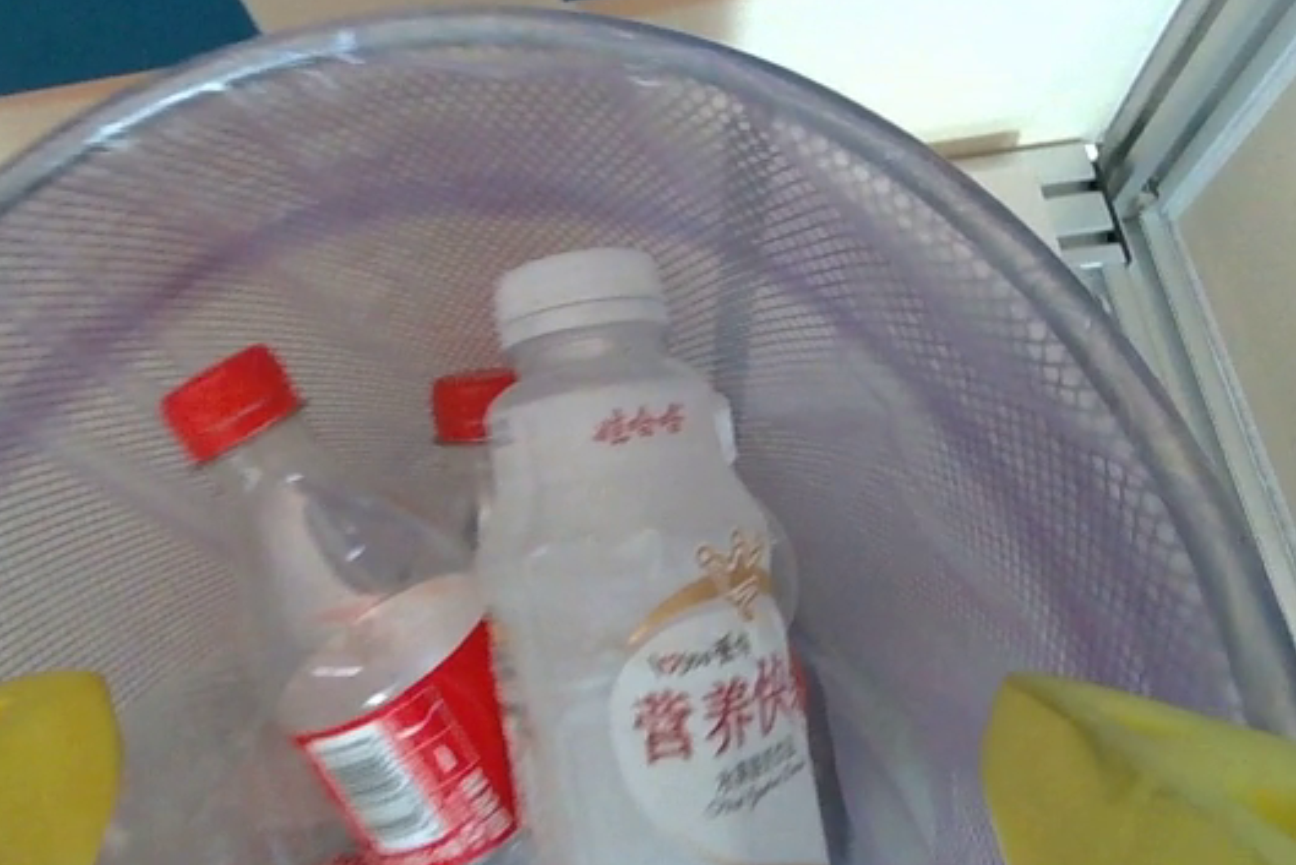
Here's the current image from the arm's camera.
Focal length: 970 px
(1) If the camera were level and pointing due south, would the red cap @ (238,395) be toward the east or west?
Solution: east
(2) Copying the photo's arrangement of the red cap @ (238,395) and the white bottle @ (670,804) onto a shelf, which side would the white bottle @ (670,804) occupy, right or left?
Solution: right
